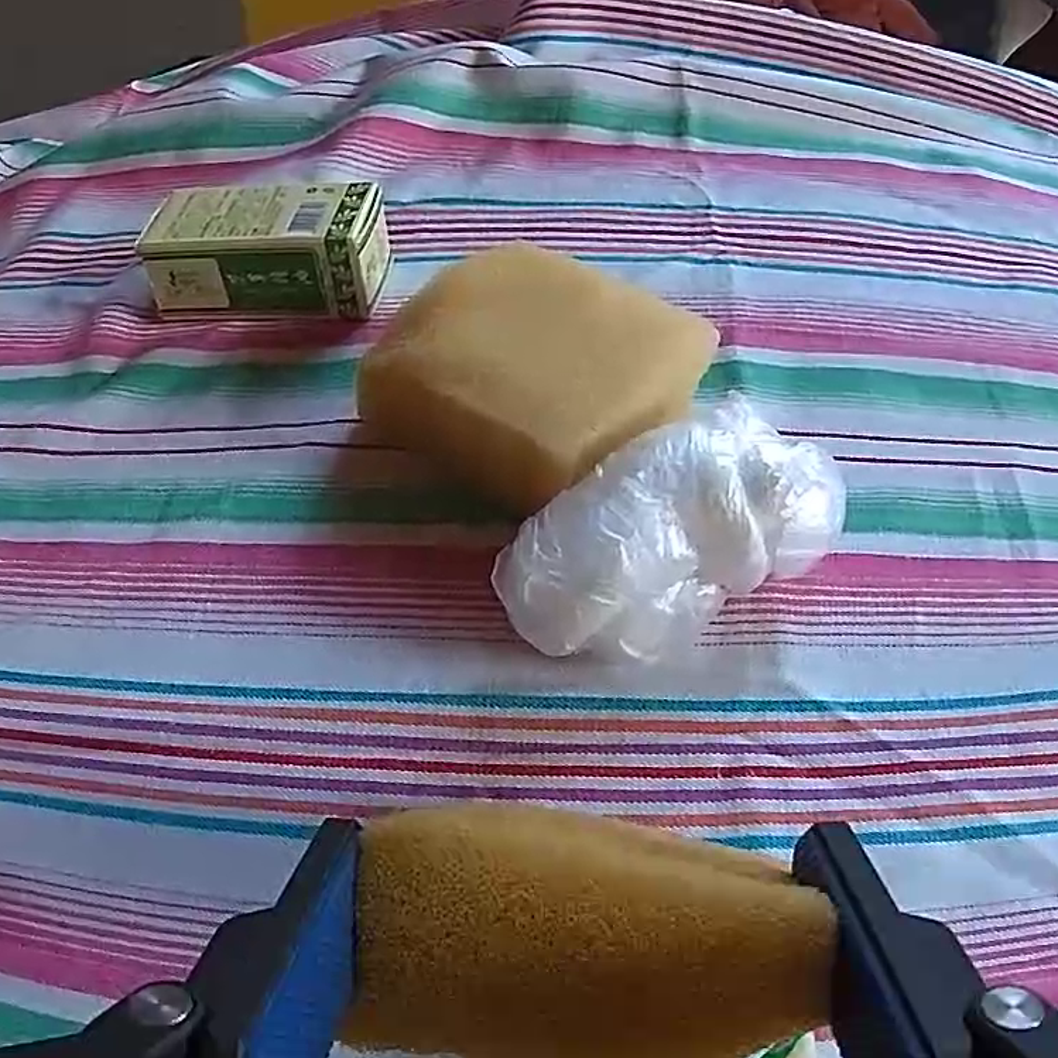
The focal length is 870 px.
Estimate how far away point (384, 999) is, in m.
0.105
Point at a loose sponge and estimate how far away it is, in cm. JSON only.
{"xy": [533, 373], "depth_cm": 18.3}
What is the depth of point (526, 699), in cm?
17.8
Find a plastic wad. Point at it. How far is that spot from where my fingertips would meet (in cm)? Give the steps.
Where the fingertips would meet: at (590, 841), depth ≈ 12.9 cm
Plastic wad: at (674, 536), depth ≈ 16.4 cm
Ahead = object depth − fingertip depth = 16.4 − 12.9 = 3.5 cm
Right of the fingertips ≈ 1.6 cm
Down from the fingertips ≈ -4.9 cm
Straight-line distance = √(ahead² + right² + down²) = √(3.5² + 1.6² + (-4.9)²) = 6.2 cm
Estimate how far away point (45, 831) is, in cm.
15.8
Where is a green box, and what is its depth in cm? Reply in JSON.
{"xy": [267, 249], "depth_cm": 21.6}
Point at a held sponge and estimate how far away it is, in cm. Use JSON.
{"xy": [589, 938], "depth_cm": 10.2}
